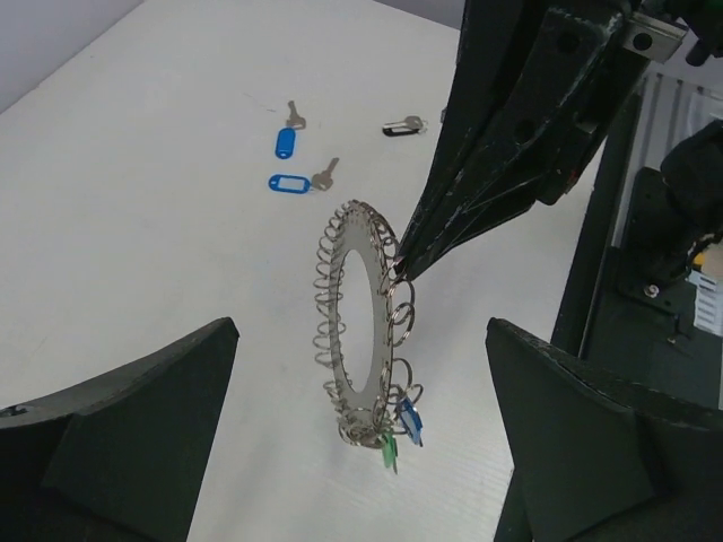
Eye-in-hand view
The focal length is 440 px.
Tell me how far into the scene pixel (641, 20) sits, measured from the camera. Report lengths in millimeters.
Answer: Maybe 151 millimeters.
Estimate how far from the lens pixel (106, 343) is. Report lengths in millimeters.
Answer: The camera is 416 millimeters from pixel (106, 343).
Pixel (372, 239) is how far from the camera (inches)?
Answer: About 9.0 inches from the camera.
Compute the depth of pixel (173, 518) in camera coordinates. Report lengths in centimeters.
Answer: 10.2 centimeters from the camera.
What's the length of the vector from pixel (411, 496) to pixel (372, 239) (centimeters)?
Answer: 25.5 centimeters
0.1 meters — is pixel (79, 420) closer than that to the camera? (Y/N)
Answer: Y
